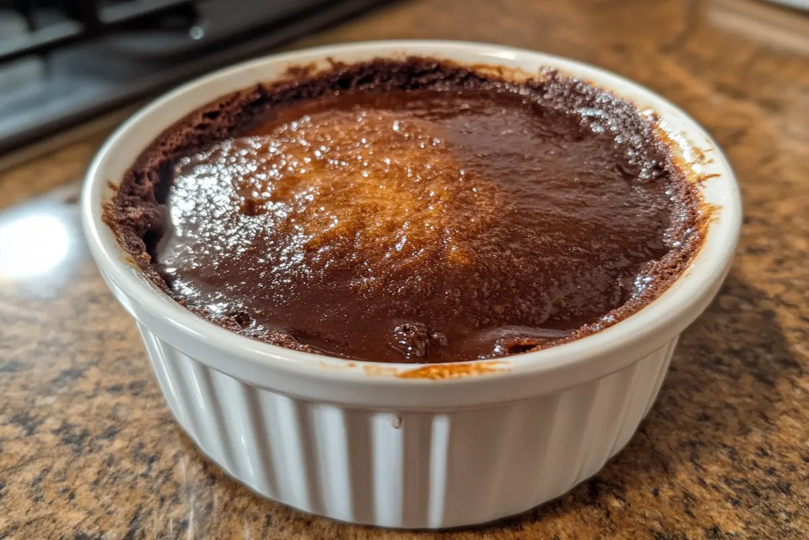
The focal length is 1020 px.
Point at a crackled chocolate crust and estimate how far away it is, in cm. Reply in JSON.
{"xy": [408, 212], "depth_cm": 17.4}
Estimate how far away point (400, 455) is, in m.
0.145
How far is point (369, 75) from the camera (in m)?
0.222
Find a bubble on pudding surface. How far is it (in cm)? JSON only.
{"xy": [416, 339], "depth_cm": 15.0}
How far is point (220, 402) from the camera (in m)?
0.152
